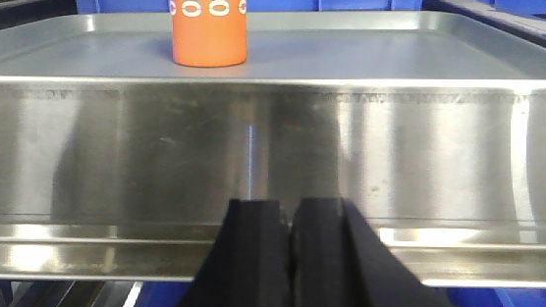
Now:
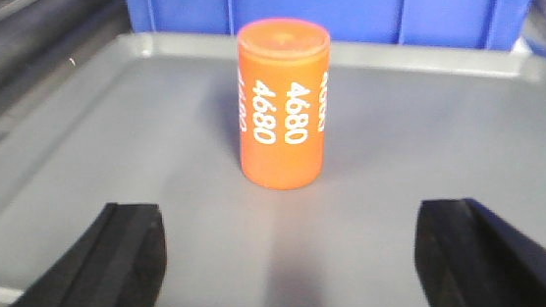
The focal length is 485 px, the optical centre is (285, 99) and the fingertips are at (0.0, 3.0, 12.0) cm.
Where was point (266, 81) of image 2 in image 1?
out of view
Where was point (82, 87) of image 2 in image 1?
[28, 35]
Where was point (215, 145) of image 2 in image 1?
[152, 56]
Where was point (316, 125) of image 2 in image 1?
[237, 3]
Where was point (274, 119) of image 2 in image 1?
out of view
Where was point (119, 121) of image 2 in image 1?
[61, 53]
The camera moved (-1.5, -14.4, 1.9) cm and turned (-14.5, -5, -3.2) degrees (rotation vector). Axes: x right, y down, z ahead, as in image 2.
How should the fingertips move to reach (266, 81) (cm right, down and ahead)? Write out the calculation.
In image 1: out of view, so can't triangulate
Estimated depth ≈ 22.9 cm
Right of the camera = (x - centre x) · depth / focal length = (266 - 285) · 22.9 / 485 = -0.9 cm
Down from the camera = (y - centre y) · depth / focal length = (81 - 99) · 22.9 / 485 = -0.8 cm
Offset = (right, down, depth) - fingertips = (-0.9, -0.8, 22.9) - (0.0, 3.0, 12.0) = (-0.9, -3.8, 10.9) cm
Is that point where the fingertips would close? no
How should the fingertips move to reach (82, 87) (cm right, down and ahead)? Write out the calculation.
In image 1: (28, 35)
Lens distortion: small
Without the rotation = (28, 35) rotated by (14.5, 5, 3.2) degrees = (72, -105)
Parallax in y = -105 - 87 = -192 px
Pixels from centre = -105 - 99 = -204 px
Depth = (focal length · move down - pixels from centre · move ahead) / parallax = (485 · (-14.4) - (-204) · 1.9) / (-192) = (-6984 - (-387.6)) / (-192) = -6596.4 / (-192) = 34.4 cm
Right of the camera ≈ -14.2 cm
Down from the camera ≈ -0.8 cm
Offset = (right, down, depth) - fingertips = (-14.2, -0.8, 34.4) - (0.0, 3.0, 12.0) = (-14.2, -3.8, 22.4) cm
Is that point where the fingertips would close? no
